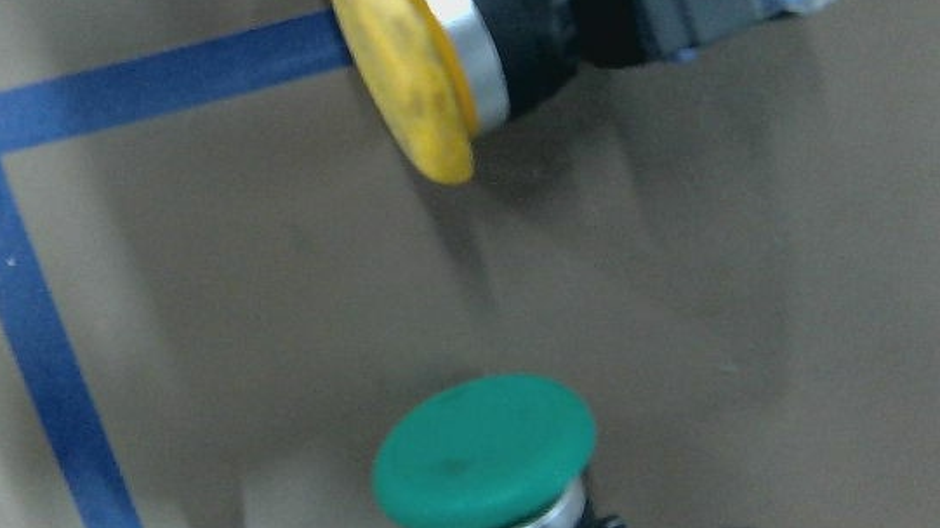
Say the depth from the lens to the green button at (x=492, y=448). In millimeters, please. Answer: 128
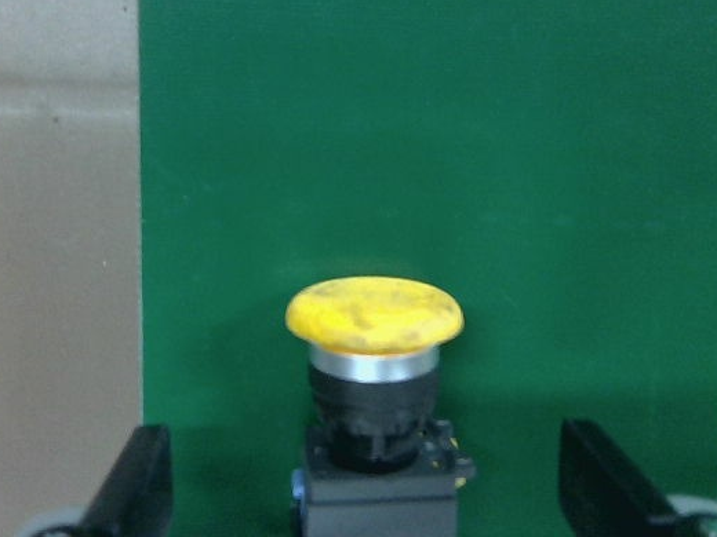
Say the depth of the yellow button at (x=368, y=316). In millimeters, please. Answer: 144
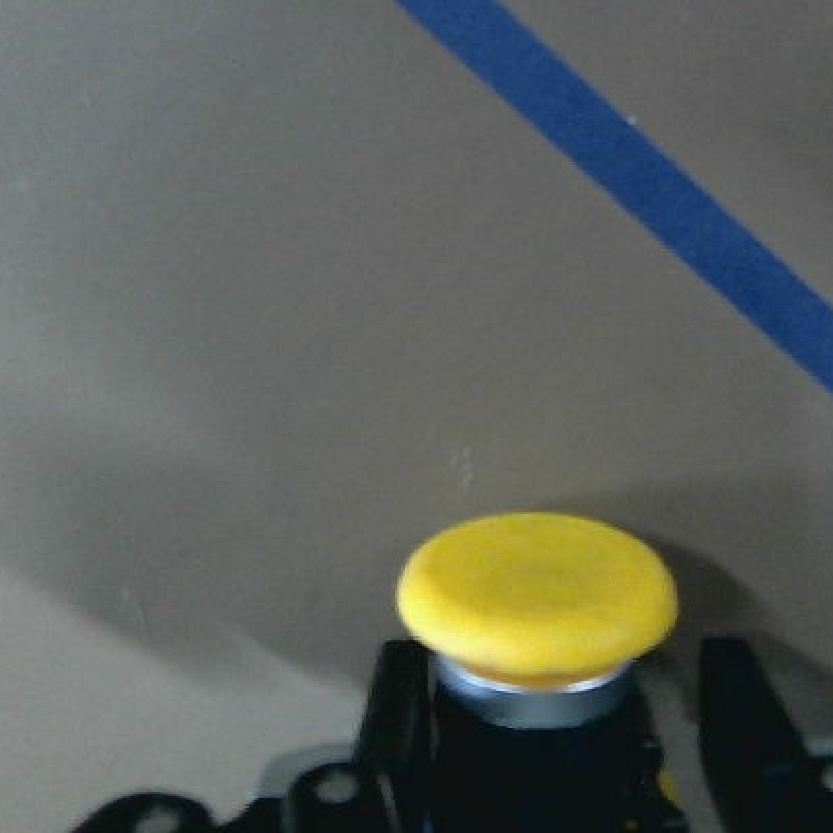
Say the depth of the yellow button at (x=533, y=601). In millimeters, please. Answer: 129
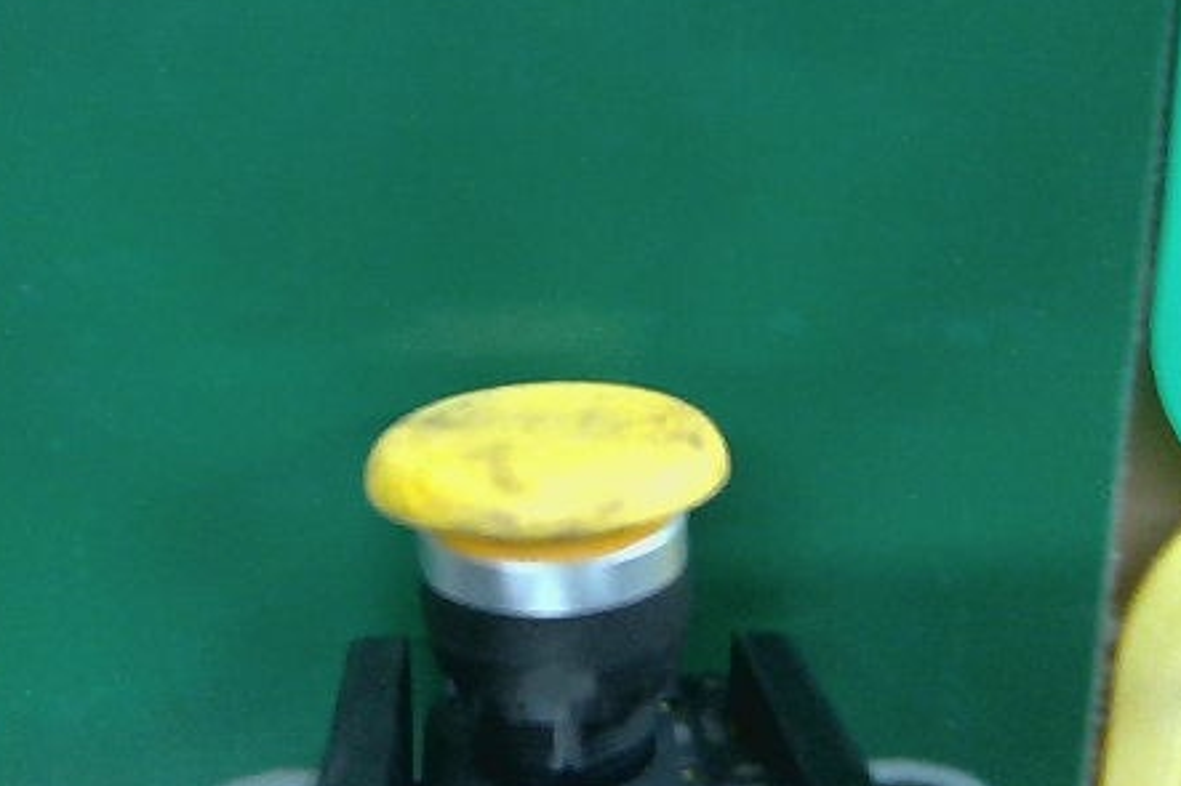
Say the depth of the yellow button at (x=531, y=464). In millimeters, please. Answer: 134
